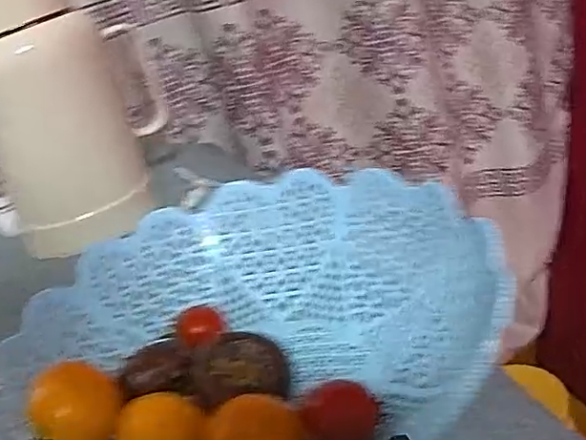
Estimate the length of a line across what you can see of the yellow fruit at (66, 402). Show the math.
Physical span ≈ 3.7 cm
Endpoints: (30, 385), (115, 425)
Span in the image = √((115 − 30)² + (425 − 385)²) = 94 px
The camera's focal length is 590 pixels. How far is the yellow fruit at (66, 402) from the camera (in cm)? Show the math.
Depth = focal length × physical span ÷ span in the image = 590 × 3.7 ÷ 94 = 23.2 cm
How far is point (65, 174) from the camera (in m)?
0.435
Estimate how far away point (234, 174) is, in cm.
52.5
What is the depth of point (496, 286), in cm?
18.3
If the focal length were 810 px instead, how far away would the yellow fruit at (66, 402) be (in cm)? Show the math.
Depth = focal length × physical span ÷ span in the image = 810 × 3.7 ÷ 94 = 31.9 cm
